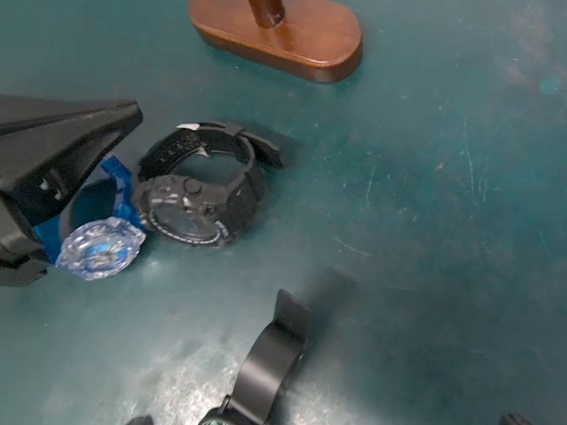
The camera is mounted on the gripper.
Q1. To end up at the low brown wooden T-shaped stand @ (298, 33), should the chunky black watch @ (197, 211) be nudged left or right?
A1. right

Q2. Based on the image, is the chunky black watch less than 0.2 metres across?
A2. yep

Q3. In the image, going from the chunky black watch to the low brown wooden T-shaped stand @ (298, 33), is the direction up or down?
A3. up

